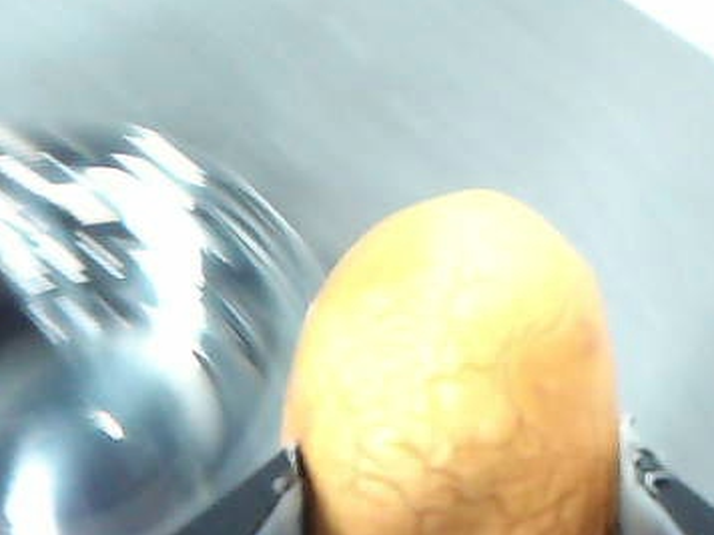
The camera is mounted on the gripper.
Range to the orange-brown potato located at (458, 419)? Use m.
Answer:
0.114 metres.
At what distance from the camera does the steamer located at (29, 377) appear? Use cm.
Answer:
50.4 centimetres.
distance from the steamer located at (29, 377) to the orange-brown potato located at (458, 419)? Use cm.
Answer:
43.3 centimetres.
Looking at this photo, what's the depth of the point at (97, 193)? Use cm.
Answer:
44.9 centimetres.
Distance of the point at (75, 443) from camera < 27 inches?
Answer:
Yep.
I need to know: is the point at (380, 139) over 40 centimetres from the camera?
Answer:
Yep.
